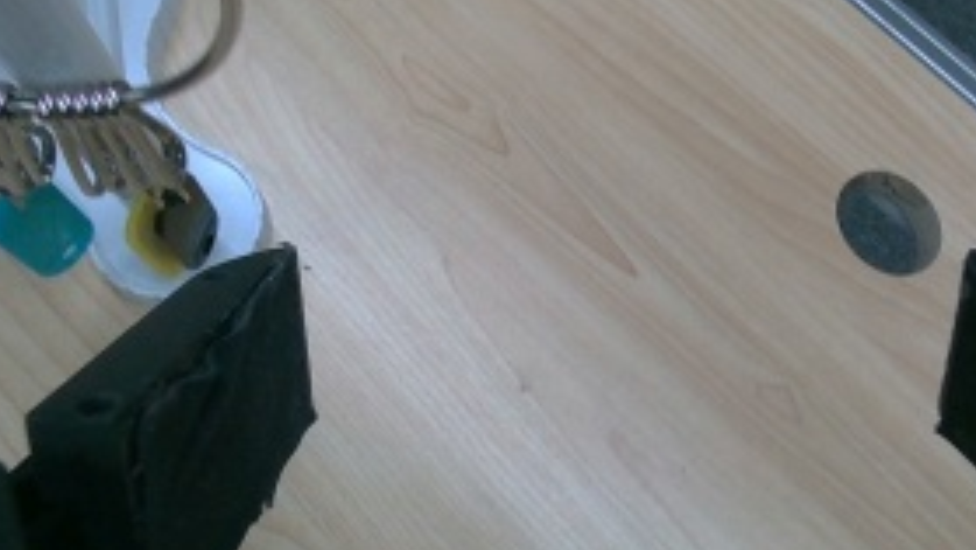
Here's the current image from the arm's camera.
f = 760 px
(1) Which is more compact in actual size, the small round grey plug or the teal tag near (36, 232)?
Solution: the teal tag
(2) If the teal tag near (36, 232) were picked up and set down at the small round grey plug, which way would it have moved across the image: left or right?
Solution: right
(3) In terms of the image's left and right, which way does the yellow tag near (145, 222) go to reach the small round grey plug?
Solution: right
(4) When the small round grey plug is the comparison point, does the teal tag near (36, 232) sit farther from the camera or closer to it?
Solution: closer
